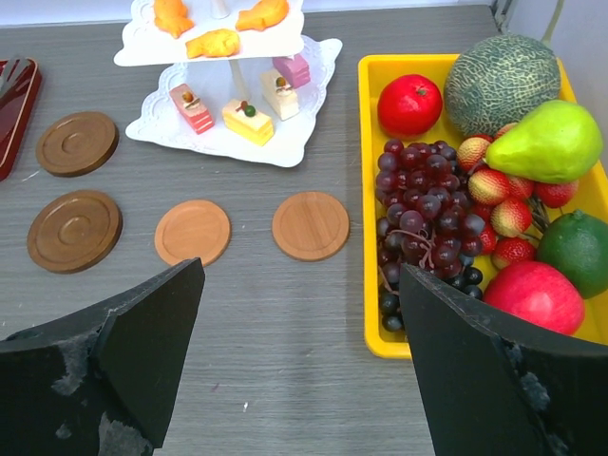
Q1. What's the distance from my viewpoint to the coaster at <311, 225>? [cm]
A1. Around 42.8 cm.

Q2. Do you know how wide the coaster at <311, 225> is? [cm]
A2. Around 8.8 cm.

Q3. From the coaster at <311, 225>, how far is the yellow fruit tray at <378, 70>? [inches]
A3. Around 8.9 in.

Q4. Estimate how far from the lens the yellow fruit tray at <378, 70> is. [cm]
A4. Around 48.0 cm.

